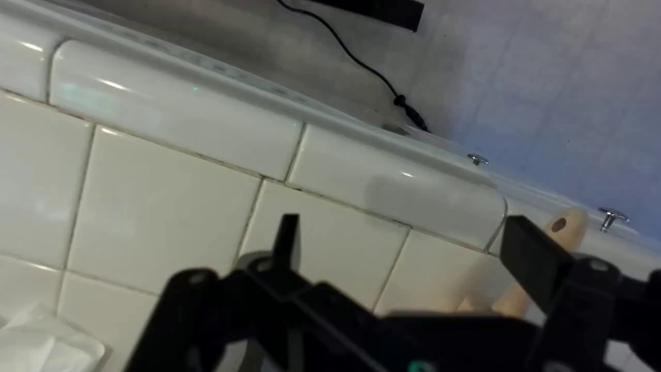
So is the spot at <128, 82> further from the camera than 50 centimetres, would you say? Nope
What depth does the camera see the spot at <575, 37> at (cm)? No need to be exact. 103
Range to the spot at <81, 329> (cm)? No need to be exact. 28
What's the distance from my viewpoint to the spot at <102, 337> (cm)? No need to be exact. 29
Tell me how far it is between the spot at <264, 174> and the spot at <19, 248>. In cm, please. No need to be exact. 18
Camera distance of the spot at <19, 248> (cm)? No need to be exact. 26
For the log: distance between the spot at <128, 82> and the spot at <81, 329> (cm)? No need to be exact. 19
